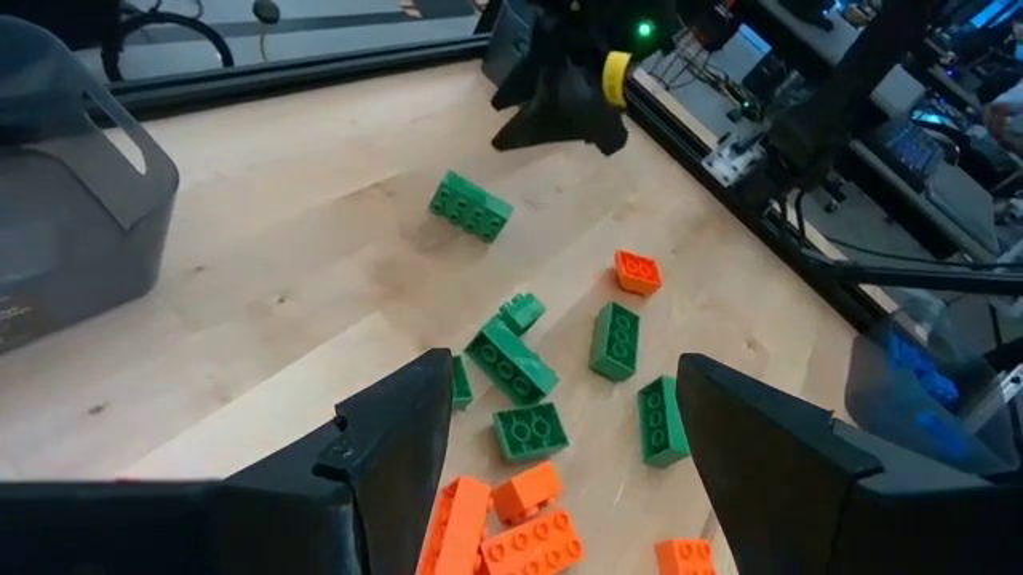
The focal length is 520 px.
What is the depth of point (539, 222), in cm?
50.9
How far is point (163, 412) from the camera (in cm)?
26.9
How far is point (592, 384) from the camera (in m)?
0.421
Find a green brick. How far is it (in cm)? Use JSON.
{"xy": [531, 432], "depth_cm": 34.5}
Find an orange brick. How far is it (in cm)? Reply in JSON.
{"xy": [534, 487], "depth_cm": 30.8}
